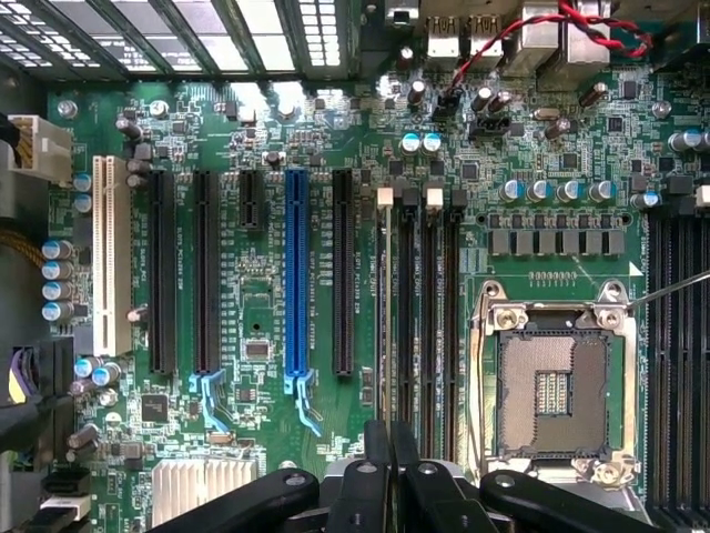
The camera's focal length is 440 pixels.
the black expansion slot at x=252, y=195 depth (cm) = 19.2
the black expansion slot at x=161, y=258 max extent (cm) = 8.9
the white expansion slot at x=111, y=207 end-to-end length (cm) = 8.5
